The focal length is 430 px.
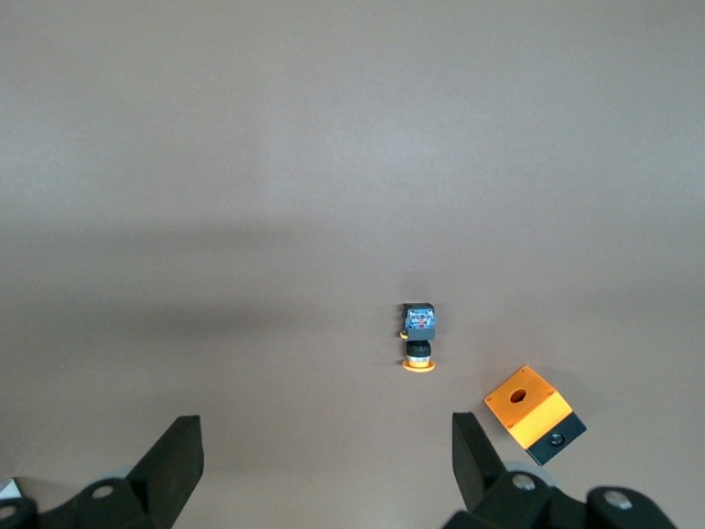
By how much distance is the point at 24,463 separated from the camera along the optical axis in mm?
516

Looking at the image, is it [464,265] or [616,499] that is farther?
[464,265]

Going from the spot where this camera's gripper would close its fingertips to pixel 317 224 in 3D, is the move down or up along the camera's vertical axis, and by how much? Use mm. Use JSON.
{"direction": "up", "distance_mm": 108}

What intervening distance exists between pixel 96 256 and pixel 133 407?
0.188m

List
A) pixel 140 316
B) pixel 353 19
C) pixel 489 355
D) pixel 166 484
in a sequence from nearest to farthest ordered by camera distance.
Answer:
pixel 166 484, pixel 353 19, pixel 140 316, pixel 489 355

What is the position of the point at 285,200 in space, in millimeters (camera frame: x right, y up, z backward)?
(-79, 75, -483)

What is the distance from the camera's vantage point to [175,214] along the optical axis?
0.477 m

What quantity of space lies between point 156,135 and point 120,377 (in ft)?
0.941

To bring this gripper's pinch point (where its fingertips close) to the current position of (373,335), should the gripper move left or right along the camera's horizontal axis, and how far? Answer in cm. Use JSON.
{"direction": "right", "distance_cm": 3.4}

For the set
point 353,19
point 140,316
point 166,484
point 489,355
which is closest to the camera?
point 166,484

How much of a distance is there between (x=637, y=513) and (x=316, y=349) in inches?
17.49

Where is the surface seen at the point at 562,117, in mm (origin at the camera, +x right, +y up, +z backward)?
(239, 172, -489)

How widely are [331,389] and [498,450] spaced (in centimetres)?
24.2

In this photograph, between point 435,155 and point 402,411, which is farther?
point 402,411

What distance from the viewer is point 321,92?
464 millimetres

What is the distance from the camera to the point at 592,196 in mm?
509

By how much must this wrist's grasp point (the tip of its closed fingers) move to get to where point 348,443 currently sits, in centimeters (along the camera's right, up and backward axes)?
(0.2, -16.8, -38.2)

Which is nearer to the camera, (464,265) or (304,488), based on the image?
(464,265)

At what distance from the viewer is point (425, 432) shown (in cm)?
55.2

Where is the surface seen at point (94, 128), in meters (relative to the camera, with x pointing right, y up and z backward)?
(-0.280, 0.148, -0.454)

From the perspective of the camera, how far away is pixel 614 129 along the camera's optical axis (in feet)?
1.627

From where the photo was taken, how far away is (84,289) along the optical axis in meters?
0.484

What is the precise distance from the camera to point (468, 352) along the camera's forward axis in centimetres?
53.5

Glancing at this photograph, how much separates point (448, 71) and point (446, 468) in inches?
19.51

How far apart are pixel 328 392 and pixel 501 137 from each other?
0.369 meters

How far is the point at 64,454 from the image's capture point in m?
0.518

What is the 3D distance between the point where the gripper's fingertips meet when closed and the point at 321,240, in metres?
0.344
